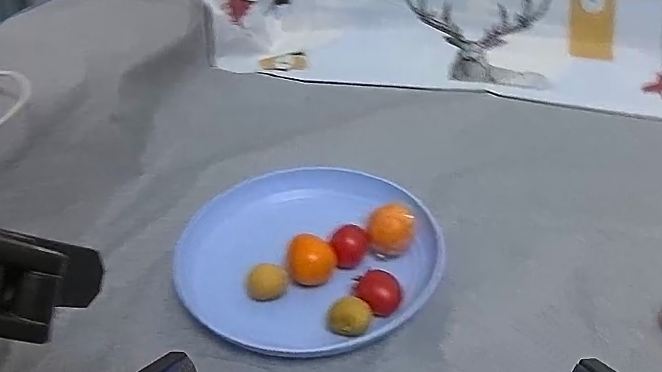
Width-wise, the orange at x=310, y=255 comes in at 35 millimetres.
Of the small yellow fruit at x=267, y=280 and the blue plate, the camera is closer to the small yellow fruit.
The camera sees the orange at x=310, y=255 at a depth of 400 millimetres.
